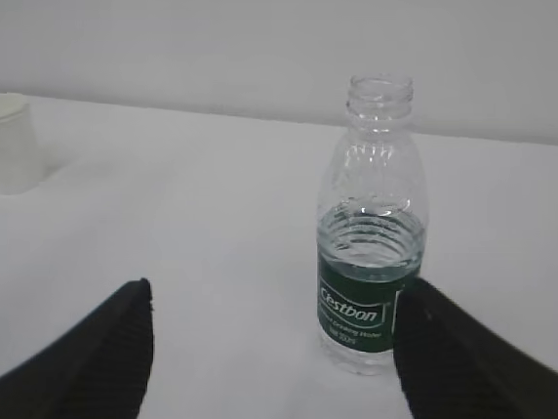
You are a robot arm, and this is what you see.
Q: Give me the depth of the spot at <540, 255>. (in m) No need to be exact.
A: Somewhere near 0.38 metres.
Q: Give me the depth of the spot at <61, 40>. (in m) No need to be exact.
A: Somewhere near 0.66 metres.
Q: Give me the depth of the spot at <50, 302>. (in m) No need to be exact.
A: Somewhere near 0.36 metres.
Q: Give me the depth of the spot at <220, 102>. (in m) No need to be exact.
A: Somewhere near 0.64 metres.
